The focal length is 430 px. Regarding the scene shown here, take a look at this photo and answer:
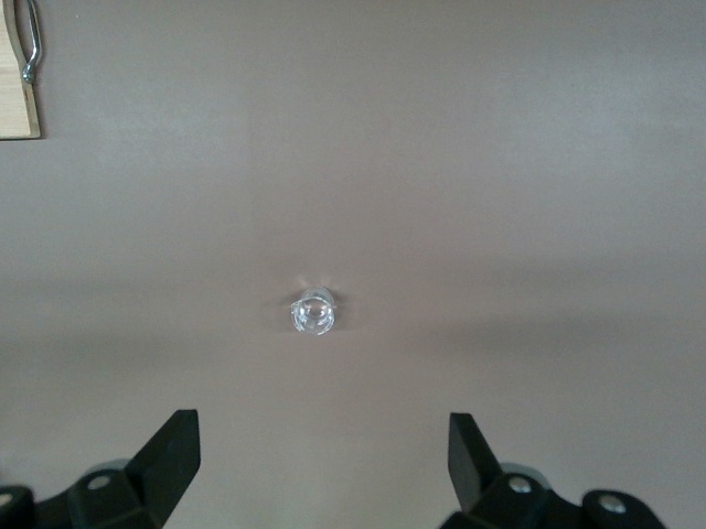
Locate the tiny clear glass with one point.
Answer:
[313,315]

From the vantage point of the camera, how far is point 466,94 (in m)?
0.50

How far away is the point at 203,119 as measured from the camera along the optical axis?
1.654 ft

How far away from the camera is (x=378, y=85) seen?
0.50 meters

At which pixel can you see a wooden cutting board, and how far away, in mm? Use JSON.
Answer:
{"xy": [17, 99], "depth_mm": 483}

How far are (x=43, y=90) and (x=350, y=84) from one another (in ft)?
1.18

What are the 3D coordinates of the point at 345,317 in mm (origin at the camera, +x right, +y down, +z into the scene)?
(-13, 67, 555)

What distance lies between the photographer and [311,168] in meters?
0.52

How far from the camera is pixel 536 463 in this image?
0.60 m

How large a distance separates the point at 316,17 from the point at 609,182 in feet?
1.32

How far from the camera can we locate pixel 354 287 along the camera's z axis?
547 millimetres

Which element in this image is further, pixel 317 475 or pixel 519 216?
pixel 317 475

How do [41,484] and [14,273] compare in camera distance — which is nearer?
[14,273]

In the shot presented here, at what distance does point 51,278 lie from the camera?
1.780ft

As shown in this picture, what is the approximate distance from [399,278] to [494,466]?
43.3 centimetres

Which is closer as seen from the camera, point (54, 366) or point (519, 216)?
point (519, 216)

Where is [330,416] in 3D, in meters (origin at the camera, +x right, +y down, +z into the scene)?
(-0.035, 0.205, 0.584)

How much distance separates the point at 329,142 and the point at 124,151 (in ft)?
0.81

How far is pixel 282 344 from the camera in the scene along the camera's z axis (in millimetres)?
563
